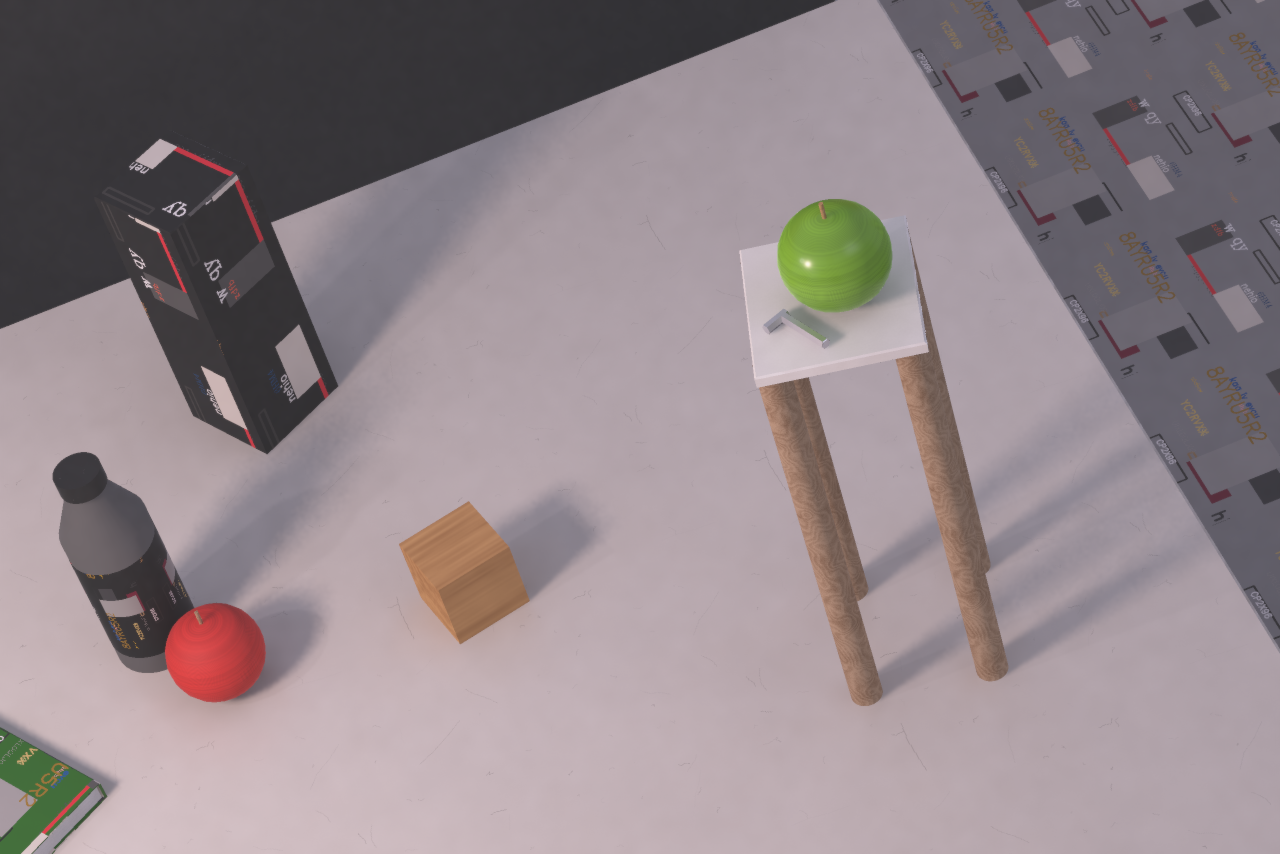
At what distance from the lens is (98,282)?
9.265ft

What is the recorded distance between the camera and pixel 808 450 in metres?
2.021

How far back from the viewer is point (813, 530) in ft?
6.761

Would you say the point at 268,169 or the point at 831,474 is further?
the point at 268,169

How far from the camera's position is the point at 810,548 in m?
2.075

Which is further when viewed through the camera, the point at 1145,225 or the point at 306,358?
the point at 1145,225

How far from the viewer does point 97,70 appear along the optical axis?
8.855 ft

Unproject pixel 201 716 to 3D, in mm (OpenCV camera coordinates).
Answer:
(-268, 177, 2283)

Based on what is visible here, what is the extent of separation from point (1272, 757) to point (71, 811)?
710mm

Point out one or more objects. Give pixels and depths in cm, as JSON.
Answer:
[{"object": "hex key", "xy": [795, 326], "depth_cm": 198.7}, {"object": "bottle", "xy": [119, 562], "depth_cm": 224.8}]

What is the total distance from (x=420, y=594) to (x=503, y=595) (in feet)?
0.202

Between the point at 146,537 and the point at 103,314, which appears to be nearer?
the point at 146,537

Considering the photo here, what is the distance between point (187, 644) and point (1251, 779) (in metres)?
0.641

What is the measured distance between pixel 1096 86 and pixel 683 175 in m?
1.158

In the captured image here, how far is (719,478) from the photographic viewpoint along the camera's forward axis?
91.38 inches

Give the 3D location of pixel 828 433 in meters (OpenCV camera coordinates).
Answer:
(0.117, 0.004, 2.326)

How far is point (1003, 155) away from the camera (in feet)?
11.673

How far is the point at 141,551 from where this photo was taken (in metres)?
2.254
